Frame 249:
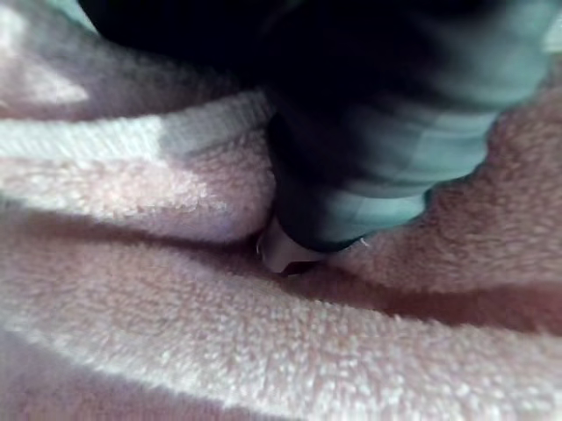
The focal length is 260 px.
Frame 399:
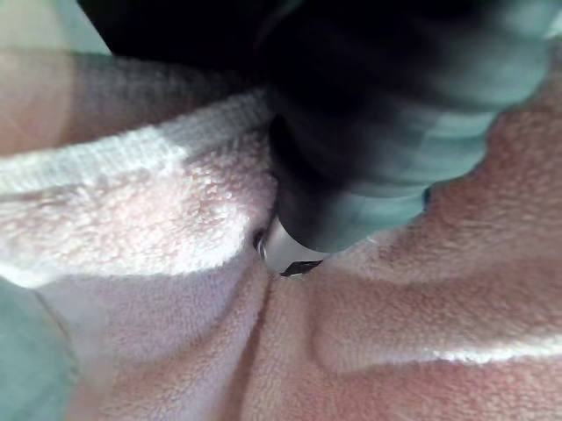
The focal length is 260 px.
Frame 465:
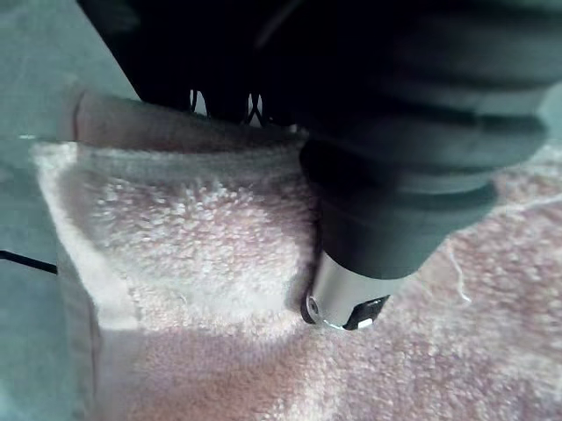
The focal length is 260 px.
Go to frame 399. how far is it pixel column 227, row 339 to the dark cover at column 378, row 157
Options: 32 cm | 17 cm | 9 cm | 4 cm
9 cm
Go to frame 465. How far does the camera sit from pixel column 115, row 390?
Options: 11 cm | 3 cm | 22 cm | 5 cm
11 cm
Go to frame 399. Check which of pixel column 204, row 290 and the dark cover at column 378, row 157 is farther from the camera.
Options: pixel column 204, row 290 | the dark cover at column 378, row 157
pixel column 204, row 290
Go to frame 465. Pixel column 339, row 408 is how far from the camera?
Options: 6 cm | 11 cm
11 cm
